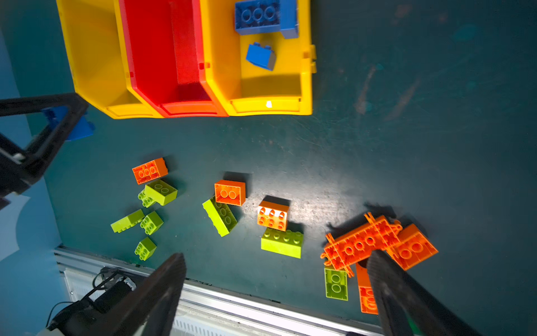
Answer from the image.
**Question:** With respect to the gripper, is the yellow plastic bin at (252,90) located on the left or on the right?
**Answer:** The side of the gripper that the yellow plastic bin at (252,90) is on is the left.

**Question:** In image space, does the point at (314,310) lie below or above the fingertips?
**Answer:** In the image, the point at (314,310) is below the fingertips.

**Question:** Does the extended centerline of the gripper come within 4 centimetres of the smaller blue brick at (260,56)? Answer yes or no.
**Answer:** No

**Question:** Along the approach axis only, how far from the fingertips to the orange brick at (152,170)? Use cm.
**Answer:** The approach depth from the fingertips to the orange brick at (152,170) is about 25.0 centimetres.

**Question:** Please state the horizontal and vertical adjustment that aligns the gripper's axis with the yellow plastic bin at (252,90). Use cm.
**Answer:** To center the yellow plastic bin at (252,90) on the tool axis, the gripper moves 2.2 centimetres left and 4.1 centimetres up.

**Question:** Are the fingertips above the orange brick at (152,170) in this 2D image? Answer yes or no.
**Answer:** No.

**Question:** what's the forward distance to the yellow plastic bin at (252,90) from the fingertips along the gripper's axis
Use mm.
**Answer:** The gripper's remaining advance to be level with the yellow plastic bin at (252,90) is 234 millimetres.

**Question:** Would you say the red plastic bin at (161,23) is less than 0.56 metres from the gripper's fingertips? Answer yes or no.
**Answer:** Yes

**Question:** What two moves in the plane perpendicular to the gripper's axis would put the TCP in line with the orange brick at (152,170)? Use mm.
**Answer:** The alignment correction needed for the orange brick at (152,170) in the gripper's own frame is 222 millimetres left and 99 millimetres down.

